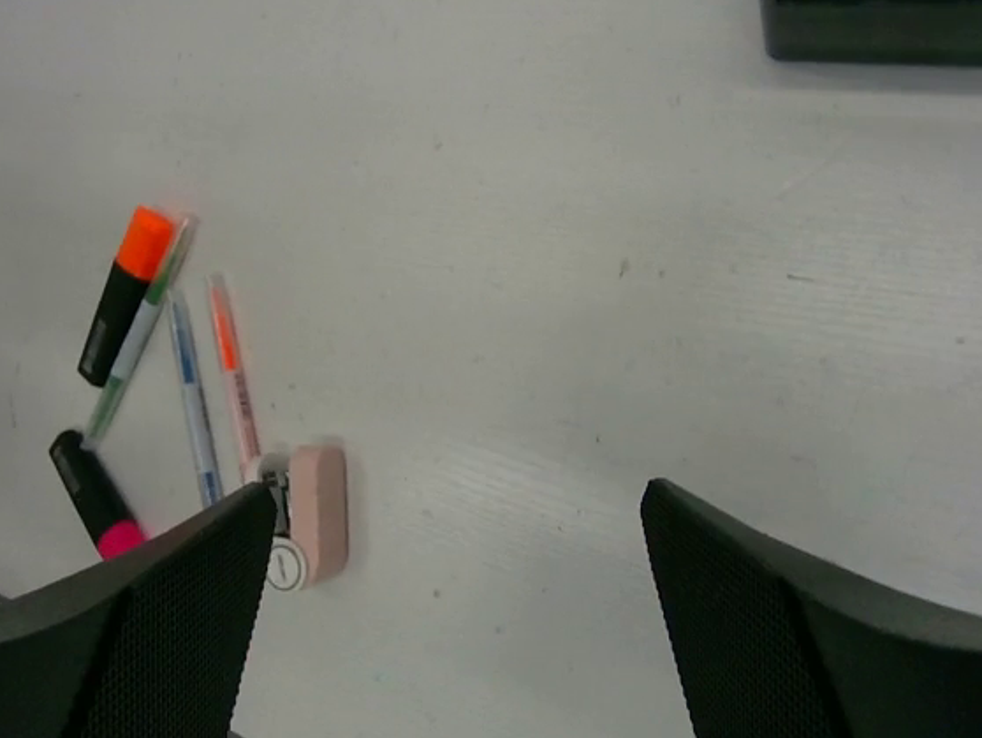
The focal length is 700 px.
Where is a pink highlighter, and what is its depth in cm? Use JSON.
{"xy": [111, 527], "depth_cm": 37.7}
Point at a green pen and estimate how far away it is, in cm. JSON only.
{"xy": [143, 324], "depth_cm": 37.6}
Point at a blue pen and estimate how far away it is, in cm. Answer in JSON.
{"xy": [178, 314], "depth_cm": 36.9}
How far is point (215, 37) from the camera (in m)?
0.36
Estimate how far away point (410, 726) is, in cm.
31.0
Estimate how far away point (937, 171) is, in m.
0.22
